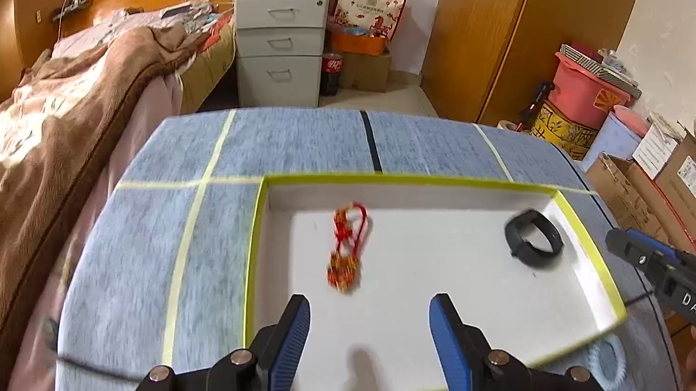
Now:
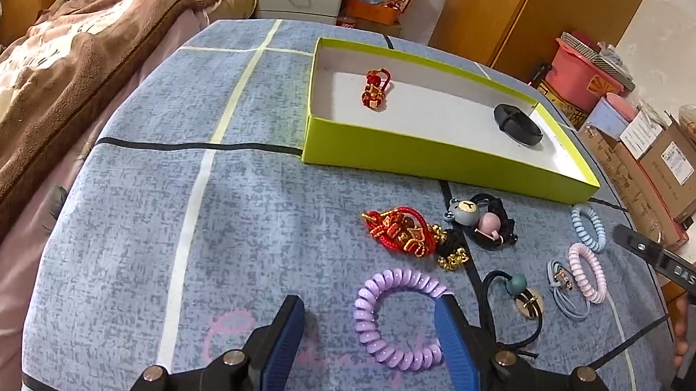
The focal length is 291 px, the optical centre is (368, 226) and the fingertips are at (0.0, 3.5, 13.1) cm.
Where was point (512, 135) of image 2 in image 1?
[526, 261]
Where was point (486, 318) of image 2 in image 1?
out of view
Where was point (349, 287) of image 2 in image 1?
out of view
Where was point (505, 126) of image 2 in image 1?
[518, 252]
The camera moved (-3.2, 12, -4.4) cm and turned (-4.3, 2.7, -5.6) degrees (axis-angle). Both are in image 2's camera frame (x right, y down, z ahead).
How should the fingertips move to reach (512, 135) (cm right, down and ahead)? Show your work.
Same point in image 1: (526, 261)
Lens distortion: too large to triangulate
Depth by eye ≈ 26.5 cm
Right of the camera ≈ 15.0 cm
Down from the camera ≈ -9.5 cm
Offset = (right, down, depth) − fingertips = (15.0, -9.5, 26.5) − (0.0, 3.5, 13.1) = (15.0, -13.0, 13.4) cm
Is that point where the fingertips would close? no
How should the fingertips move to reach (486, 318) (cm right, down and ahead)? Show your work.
Same point in image 1: out of view, so can't triangulate
Depth by eye ≈ 14.0 cm
Right of the camera ≈ 6.3 cm
Down from the camera ≈ 4.9 cm
Offset = (right, down, depth) − fingertips = (6.3, 4.9, 14.0) − (0.0, 3.5, 13.1) = (6.3, 1.4, 0.9) cm
Is that point where the fingertips would close? no
